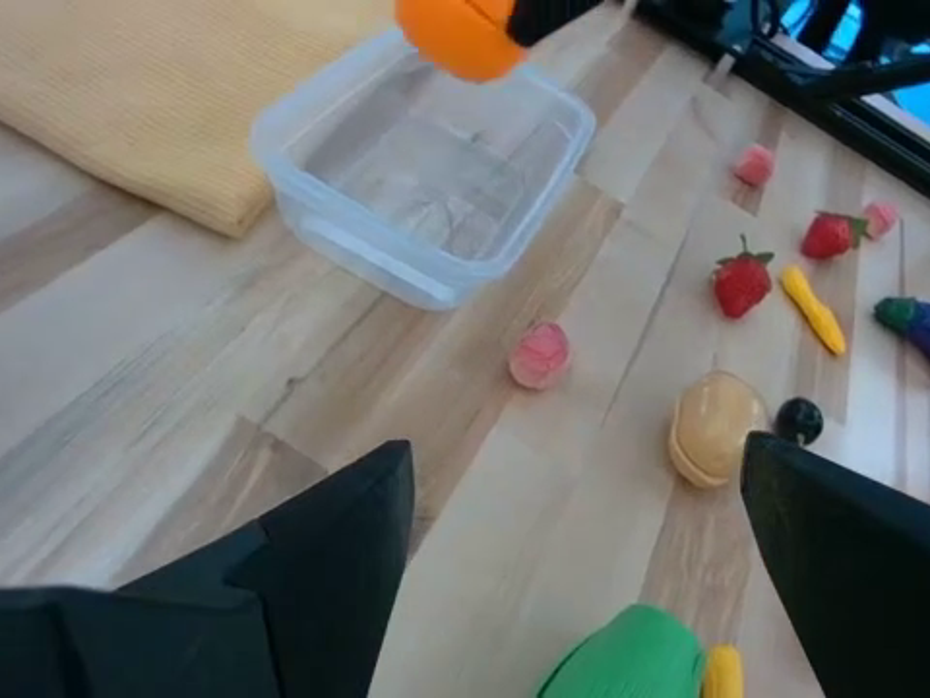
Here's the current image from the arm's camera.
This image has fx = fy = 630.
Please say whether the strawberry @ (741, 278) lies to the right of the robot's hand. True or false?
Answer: true
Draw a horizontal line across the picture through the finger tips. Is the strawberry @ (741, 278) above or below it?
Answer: above
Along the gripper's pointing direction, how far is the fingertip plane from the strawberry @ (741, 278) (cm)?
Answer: 27.0
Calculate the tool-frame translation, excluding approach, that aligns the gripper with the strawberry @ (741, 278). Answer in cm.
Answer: right by 12.1, then down by 2.8
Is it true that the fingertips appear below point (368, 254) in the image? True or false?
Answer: true
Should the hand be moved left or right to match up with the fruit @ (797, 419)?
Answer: right
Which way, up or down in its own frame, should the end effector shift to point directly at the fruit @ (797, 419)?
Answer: down
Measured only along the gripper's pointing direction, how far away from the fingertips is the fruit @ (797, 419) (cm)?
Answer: 20.2
